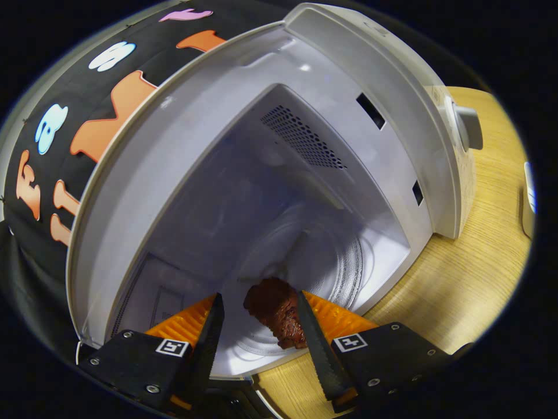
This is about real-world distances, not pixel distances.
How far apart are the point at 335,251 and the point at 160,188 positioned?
0.589 feet

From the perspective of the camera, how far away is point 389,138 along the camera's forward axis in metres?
0.090

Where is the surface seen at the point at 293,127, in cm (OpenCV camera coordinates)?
(0.9, -5.4, 10.2)

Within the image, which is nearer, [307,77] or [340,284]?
[307,77]

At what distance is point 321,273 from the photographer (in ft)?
0.618

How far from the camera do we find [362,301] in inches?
5.62

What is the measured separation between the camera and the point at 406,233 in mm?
128

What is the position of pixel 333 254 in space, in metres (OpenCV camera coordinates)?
(0.059, 0.053, 0.192)

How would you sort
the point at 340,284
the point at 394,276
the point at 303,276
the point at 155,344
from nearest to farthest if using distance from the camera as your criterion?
the point at 155,344 < the point at 394,276 < the point at 340,284 < the point at 303,276

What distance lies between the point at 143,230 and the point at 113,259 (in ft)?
0.081

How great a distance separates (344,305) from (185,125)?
190 millimetres

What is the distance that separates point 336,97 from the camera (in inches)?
2.81

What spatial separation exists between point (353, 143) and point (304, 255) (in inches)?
6.58

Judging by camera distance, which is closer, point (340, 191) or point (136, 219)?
point (136, 219)

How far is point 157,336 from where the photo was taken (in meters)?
0.053

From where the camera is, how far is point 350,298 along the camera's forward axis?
0.491 ft

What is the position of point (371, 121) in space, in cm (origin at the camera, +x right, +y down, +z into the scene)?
(5.0, -5.3, 8.2)

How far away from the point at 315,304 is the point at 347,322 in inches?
1.25

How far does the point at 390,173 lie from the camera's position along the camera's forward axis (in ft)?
0.326

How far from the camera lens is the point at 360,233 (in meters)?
0.183

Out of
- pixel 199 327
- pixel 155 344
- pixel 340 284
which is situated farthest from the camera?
pixel 340 284

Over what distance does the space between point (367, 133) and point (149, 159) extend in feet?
0.326
